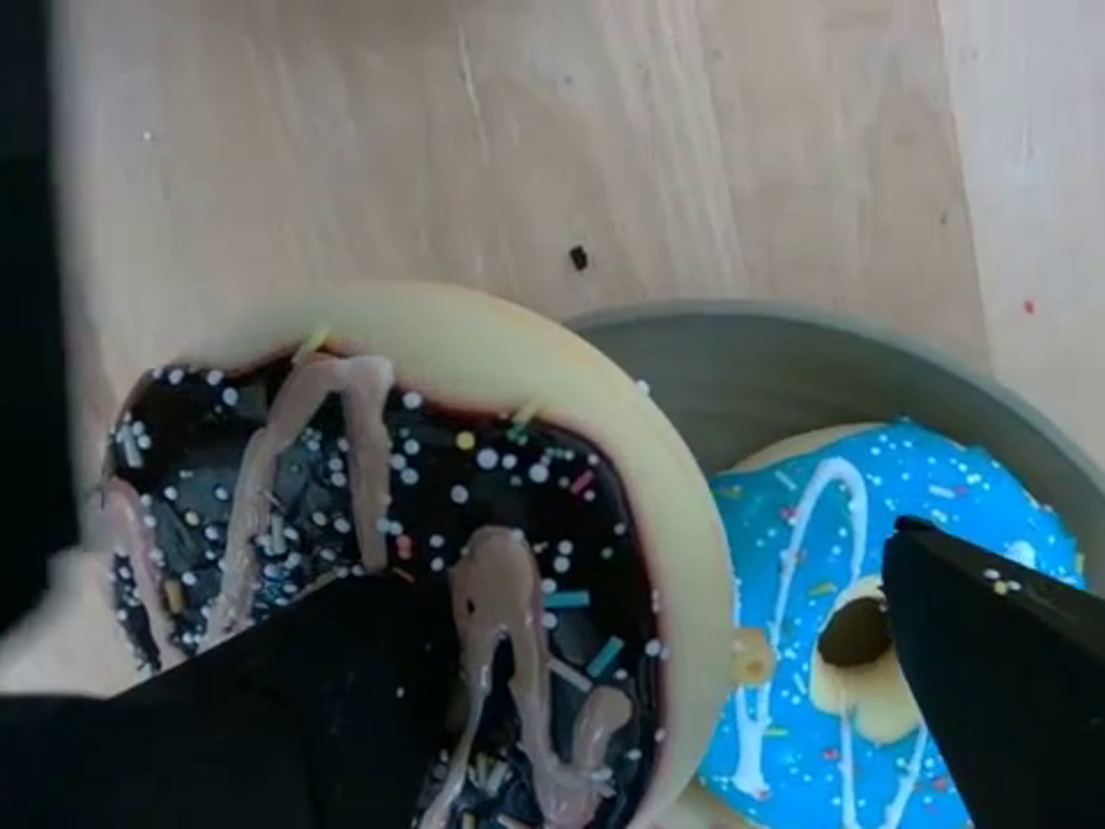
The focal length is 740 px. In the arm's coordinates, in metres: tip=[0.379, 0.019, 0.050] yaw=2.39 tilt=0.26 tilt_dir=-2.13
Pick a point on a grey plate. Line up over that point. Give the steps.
Grey plate: pixel (760, 369)
Spot straight below the gripper: (675, 544)
Gap right in the image ≈ 0.018 m
Gap up in the image ≈ 0.023 m
Image right, in the arm's axes = (cos(yaw), sin(yaw)) = (cos(2.39), sin(2.39)) = (-0.731, 0.683)
Image up, in the arm's axes = (-sin(yaw), cos(yaw)) = (-0.683, -0.731)
Move = gap right · image right + gap up · image up = 0.018 · (-0.731, 0.683) + 0.023 · (-0.683, -0.731) = (-0.029, -0.005) m
Goal = tip + move = (0.379, 0.019) + (-0.029, -0.005) = (0.350, 0.014) m
Length of the move = √((-0.029)² + (-0.005)²) = 0.029 m
Lined up already (within 0.02 m)? 0.029 ≥ 0.02, so no
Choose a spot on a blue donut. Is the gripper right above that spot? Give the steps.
Blue donut: pixel (795, 510)
Spot straight below the gripper: (675, 544)
Gap right in the image ≈ 0.021 m
Gap up in the image ≈ 0.001 m
Image right, in the arm's axes = (cos(yaw), sin(yaw)) = (cos(2.39), sin(2.39)) = (-0.731, 0.683)
Image up, in the arm's axes = (-sin(yaw), cos(yaw)) = (-0.683, -0.731)
Move = gap right · image right + gap up · image up = 0.021 · (-0.731, 0.683) + 0.001 · (-0.683, -0.731) = (-0.016, 0.014) m
Goal = tip + move = (0.379, 0.019) + (-0.016, 0.014) = (0.363, 0.033) m
Length of the move = √((-0.016)² + 0.014²) = 0.021 m
Lined up (within 0.02 m)? 0.021 ≥ 0.02, so no
